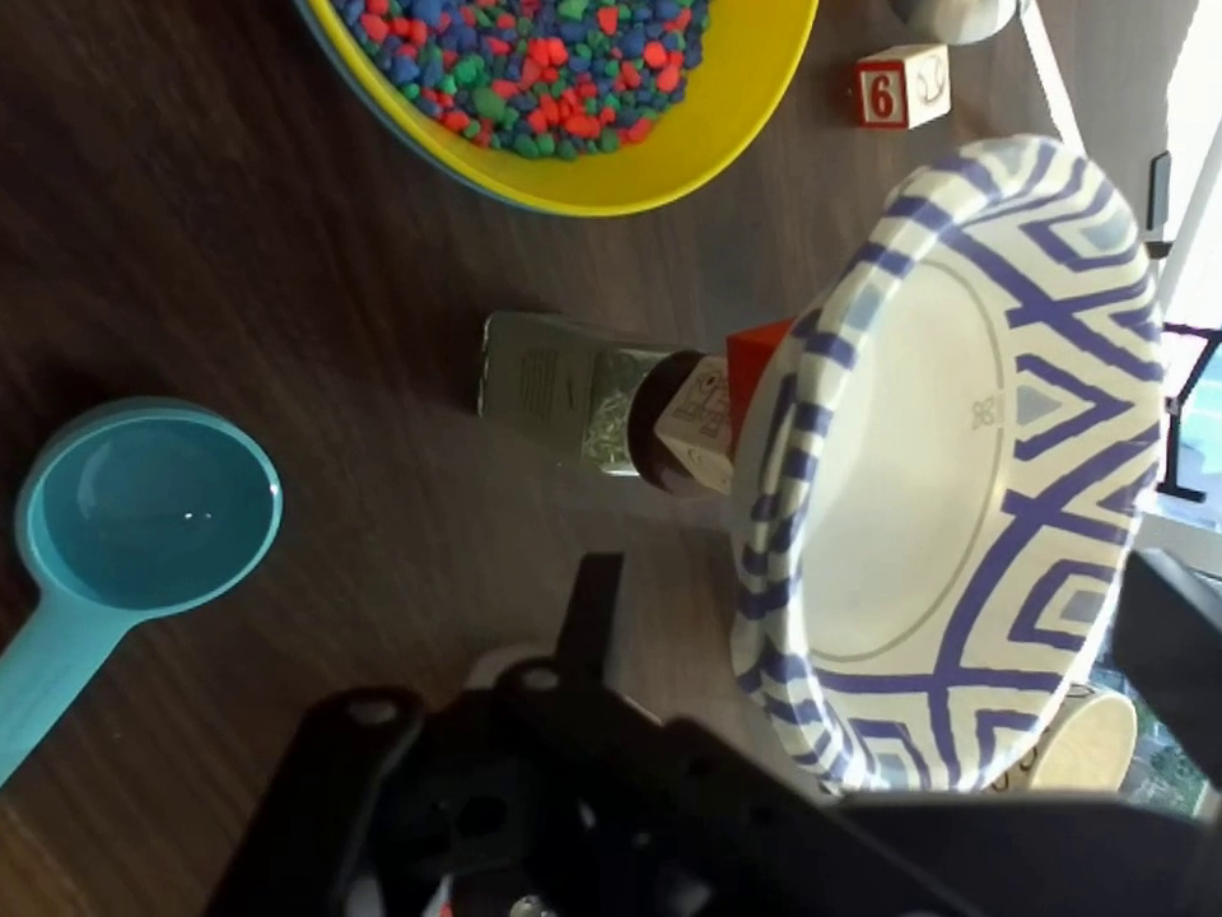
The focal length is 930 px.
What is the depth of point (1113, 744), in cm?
46.2
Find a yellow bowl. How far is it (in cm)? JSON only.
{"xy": [632, 180], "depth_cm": 27.7}
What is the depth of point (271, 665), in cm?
32.0
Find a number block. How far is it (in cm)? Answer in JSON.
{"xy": [904, 84], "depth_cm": 39.2}
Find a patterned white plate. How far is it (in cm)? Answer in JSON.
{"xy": [948, 443], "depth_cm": 23.9}
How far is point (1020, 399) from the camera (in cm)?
24.1
